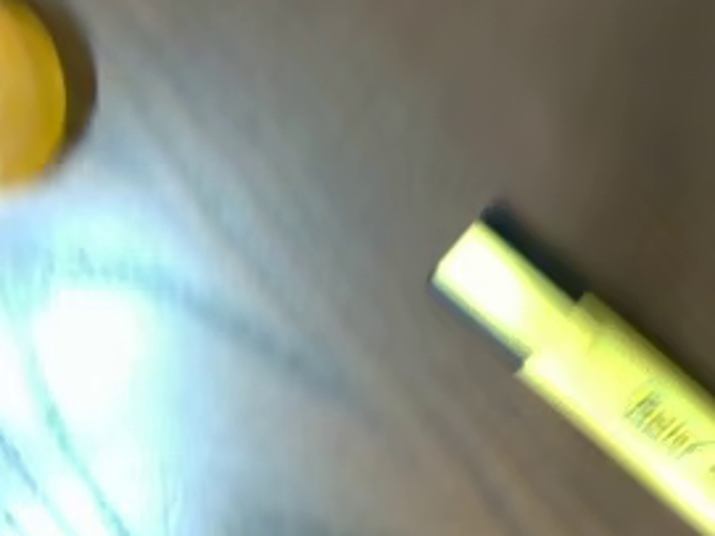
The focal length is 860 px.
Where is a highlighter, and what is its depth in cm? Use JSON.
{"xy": [592, 368], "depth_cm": 21.7}
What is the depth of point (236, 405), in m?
0.231
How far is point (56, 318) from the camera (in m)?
0.227
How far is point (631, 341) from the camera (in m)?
0.225
